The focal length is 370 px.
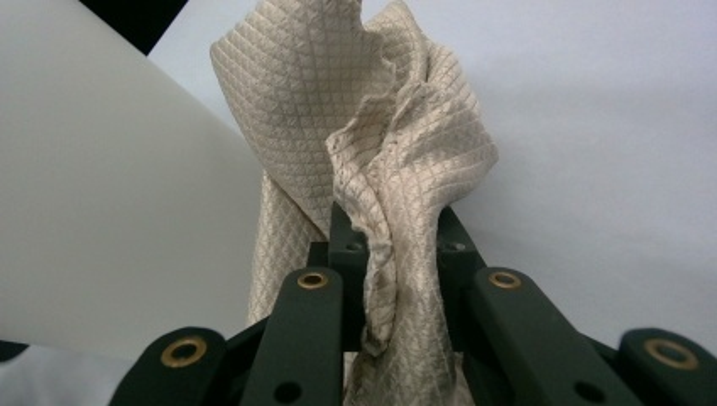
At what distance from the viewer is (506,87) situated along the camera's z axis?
0.15 m

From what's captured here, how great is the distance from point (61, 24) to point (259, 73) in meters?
0.06

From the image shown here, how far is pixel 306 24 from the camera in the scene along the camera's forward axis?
82 mm

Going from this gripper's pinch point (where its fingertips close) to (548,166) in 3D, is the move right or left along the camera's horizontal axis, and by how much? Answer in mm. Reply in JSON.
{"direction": "right", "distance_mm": 58}

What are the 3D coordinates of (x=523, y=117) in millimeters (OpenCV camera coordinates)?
(64, -33, 141)

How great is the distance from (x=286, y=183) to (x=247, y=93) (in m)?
0.03

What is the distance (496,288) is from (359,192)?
36mm

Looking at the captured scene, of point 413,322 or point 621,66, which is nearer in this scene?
point 413,322

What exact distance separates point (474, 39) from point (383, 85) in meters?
0.10

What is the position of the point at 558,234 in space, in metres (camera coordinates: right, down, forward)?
(0.064, 0.010, 0.116)

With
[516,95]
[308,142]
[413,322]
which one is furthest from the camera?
[516,95]

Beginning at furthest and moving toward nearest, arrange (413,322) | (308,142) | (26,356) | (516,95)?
(26,356), (516,95), (308,142), (413,322)

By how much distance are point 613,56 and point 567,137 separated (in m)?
0.04

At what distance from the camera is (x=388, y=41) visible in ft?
0.30

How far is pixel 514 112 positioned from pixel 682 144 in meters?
0.05

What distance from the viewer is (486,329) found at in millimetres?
64

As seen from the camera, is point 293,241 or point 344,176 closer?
point 344,176

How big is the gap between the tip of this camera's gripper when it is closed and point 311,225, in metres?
0.02

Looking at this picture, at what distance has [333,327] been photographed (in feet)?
0.20

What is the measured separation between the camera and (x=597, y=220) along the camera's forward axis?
0.11 meters

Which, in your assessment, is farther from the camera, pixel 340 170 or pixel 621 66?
pixel 621 66

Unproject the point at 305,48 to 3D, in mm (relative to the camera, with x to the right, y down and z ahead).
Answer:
(-12, -35, 84)

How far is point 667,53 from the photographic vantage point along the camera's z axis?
0.407 feet

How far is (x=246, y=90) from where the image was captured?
0.09m

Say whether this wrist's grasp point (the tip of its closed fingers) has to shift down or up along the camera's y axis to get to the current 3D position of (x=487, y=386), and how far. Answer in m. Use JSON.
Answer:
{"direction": "down", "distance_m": 0.027}

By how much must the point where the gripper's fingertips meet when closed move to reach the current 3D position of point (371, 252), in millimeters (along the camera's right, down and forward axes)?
(-6, 4, -33)

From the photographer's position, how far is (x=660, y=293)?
97 mm
